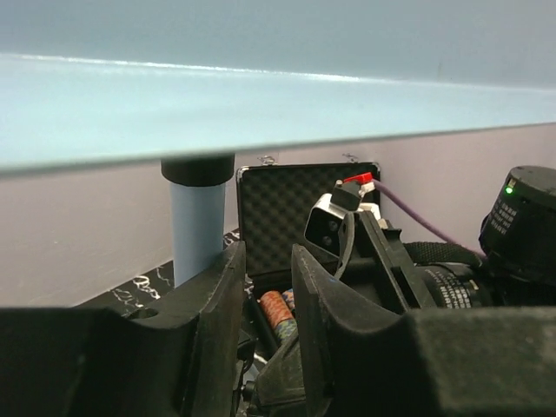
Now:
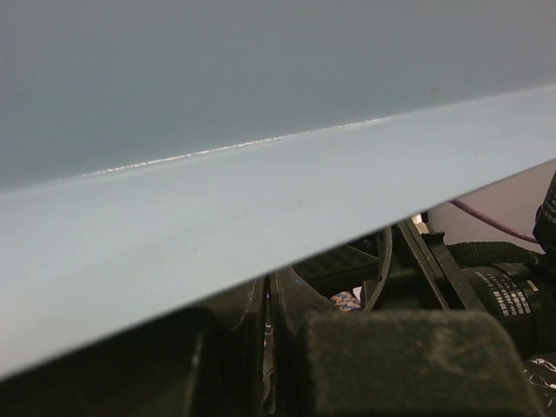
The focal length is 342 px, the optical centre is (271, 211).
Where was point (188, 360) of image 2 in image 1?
on the gripper
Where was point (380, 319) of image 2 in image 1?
on the gripper
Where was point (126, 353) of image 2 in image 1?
on the gripper
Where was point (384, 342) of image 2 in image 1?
on the gripper
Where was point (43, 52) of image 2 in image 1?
out of view
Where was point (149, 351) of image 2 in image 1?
on the gripper
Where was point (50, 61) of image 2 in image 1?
out of view
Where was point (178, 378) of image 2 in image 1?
on the gripper
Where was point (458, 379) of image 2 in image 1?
on the gripper
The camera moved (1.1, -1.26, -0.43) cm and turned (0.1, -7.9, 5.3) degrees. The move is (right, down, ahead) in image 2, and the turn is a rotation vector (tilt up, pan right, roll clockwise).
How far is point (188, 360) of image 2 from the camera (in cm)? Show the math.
Same point in image 1: it moves with the camera, so can't triangulate
Estimated depth ≈ 3.6 cm
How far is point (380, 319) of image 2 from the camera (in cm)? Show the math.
Same point in image 1: it moves with the camera, so can't triangulate
Estimated depth ≈ 3.4 cm
